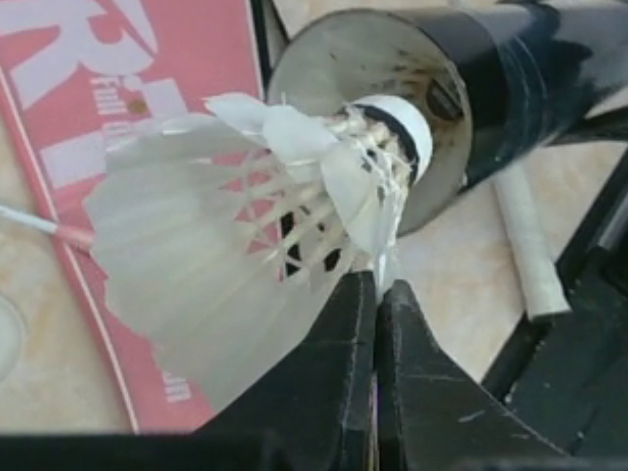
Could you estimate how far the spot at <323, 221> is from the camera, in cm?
16.6 cm
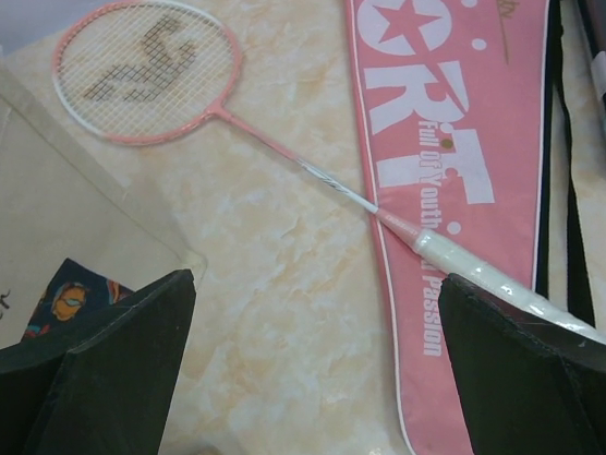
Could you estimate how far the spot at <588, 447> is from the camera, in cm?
6.6 cm
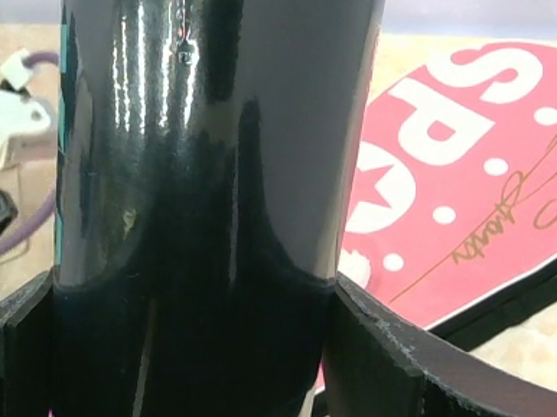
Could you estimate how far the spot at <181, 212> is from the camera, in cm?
9.5 cm
